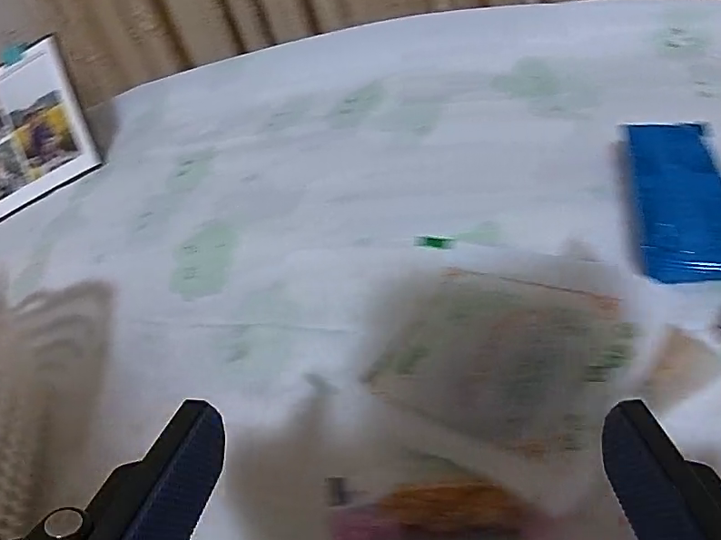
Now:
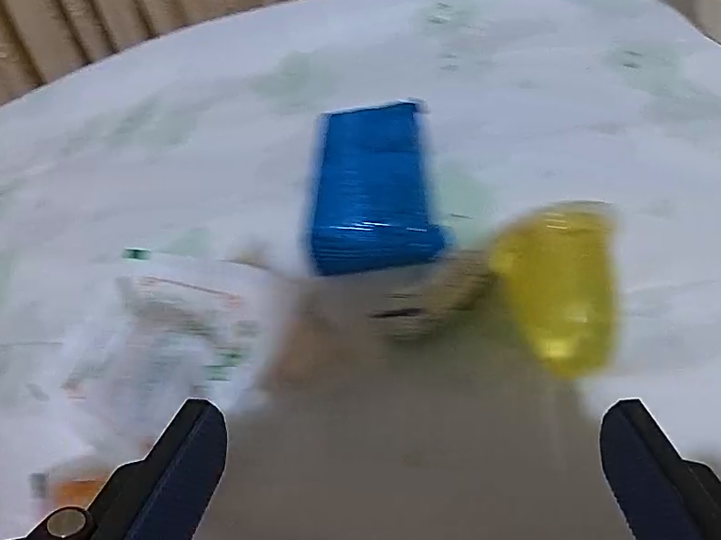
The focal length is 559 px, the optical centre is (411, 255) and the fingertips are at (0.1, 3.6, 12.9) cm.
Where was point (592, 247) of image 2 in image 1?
out of view
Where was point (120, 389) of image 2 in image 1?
[475, 387]
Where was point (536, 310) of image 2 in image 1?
out of view
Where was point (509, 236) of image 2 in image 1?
out of view
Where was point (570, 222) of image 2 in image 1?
out of view
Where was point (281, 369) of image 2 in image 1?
[656, 373]
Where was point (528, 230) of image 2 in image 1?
out of view
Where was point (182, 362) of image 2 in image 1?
[561, 361]
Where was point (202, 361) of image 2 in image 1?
[584, 362]
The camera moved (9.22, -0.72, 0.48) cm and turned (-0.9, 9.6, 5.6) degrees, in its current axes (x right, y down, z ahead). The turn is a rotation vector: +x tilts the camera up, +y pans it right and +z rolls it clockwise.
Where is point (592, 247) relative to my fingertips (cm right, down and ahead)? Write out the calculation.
Same point in image 1: out of view, so can't triangulate
Depth ≈ 15.2 cm
Right of the camera ≈ 5.1 cm
Down from the camera ≈ -0.2 cm
Offset = (right, down, depth) − fingertips = (5.1, -0.2, 15.2) − (0.1, 3.6, 12.9) = (5.0, -3.8, 2.3) cm
Between the fingers? no
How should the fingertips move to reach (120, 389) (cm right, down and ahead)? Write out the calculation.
Same point in image 1: (475, 387)
Lens distortion: too large to triangulate
Depth ≈ 16.2 cm
Right of the camera ≈ -9.6 cm
Down from the camera ≈ 4.4 cm
Offset = (right, down, depth) − fingertips = (-9.6, 4.4, 16.2) − (0.1, 3.6, 12.9) = (-9.7, 0.8, 3.3) cm
Between the fingers? no
